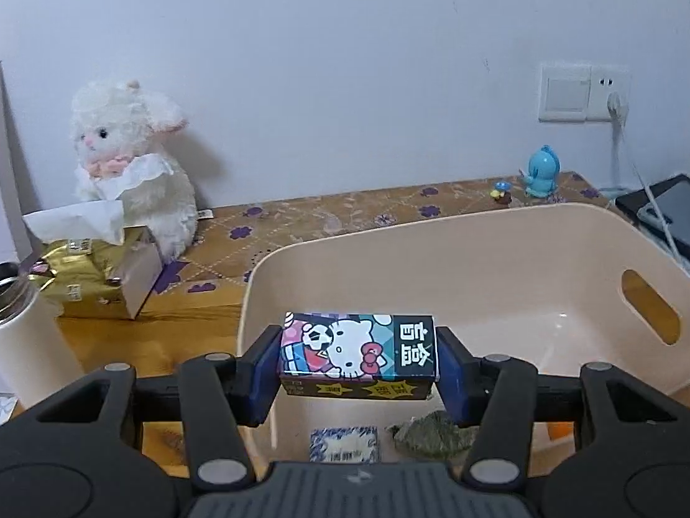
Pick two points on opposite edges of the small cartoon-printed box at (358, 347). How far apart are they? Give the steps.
Physical size ≈ 2.6 cm
Opposite edges: (358, 398), (359, 314)
Size in pixels = √((359 - 358)² + (398 - 314)²) = 84 px
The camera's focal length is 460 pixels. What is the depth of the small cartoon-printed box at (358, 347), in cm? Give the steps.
Distance from the camera = focal length × physical size / size in pixels = 460 × 2.6 / 84 = 14.2 cm
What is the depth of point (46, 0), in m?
0.47
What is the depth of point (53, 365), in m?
0.28
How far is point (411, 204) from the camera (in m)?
0.64
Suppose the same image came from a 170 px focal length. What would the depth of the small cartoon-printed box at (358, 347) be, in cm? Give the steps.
Distance from the camera = focal length × physical size / size in pixels = 170 × 2.6 / 84 = 5.3 cm
